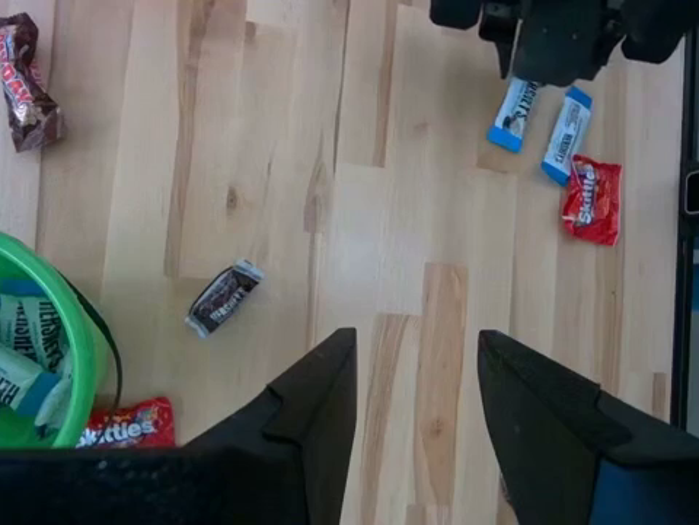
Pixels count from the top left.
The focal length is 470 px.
Operator: Of the spot at (661, 110) and the spot at (315, 283), which has the smaller depth?
Robot: the spot at (315, 283)
Operator: Of the spot at (488, 140) and the spot at (53, 91), which has the smaller depth?
Robot: the spot at (53, 91)
Operator: Estimate depth: the spot at (388, 50). (Unit: millimeters) A rough figure will do. Don't use digits.
Robot: four hundred twenty-six millimetres
Operator: Quick one: depth of the spot at (219, 118)? (Unit: millimeters) A rough figure will do. Don't use digits.
Robot: three hundred ninety-nine millimetres
